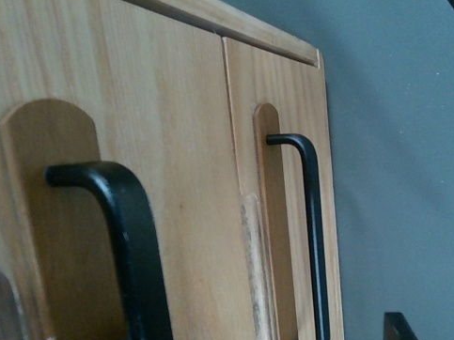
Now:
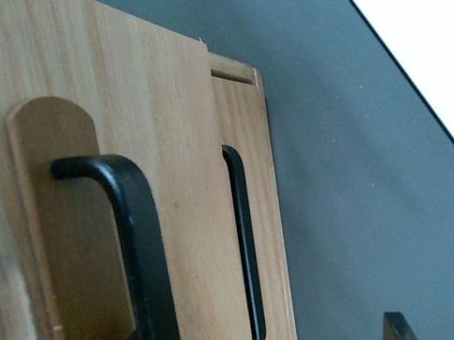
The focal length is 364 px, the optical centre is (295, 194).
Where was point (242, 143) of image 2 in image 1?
[306, 130]
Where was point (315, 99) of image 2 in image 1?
[383, 85]
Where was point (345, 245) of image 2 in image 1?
[405, 245]
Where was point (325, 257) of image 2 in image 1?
[382, 256]
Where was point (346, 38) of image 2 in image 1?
[424, 19]
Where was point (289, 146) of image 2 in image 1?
[350, 135]
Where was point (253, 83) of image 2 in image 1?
[315, 65]
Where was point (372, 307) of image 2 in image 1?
[430, 312]
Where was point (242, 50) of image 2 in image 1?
[304, 29]
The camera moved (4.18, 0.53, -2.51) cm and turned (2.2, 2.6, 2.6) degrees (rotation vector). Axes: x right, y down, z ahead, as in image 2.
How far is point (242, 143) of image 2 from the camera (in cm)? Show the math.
Same point in image 1: (306, 130)
Lens distortion: small
Without the rotation = (306, 130) rotated by (-2.2, -2.6, -2.6) degrees = (287, 144)
Shift in x = 287 − 242 = 45 px
Pixels from centre = 287 − 295 = -8 px
Depth = (focal length × move right − pixels from centre × move ahead) ÷ shift = (364 × 4.18 − (-8) × (-2.51)) ÷ 45 = (1521.52 − 20.08) ÷ 45 = 1501.44 ÷ 45 = 33.4 cm
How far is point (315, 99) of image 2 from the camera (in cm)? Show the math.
Same point in image 1: (383, 85)
Lens distortion: small
Without the rotation = (383, 85) rotated by (-2.2, -2.6, -2.6) degrees = (360, 98)
Shift in x = 360 − 315 = 45 px
Pixels from centre = 360 − 295 = 65 px
Depth = (focal length × move right − pixels from centre × move ahead) ÷ shift = (364 × 4.18 − 65 × (-2.51)) ÷ 45 = (1521.52 − (-163.15)) ÷ 45 = 1684.67 ÷ 45 = 37.4 cm
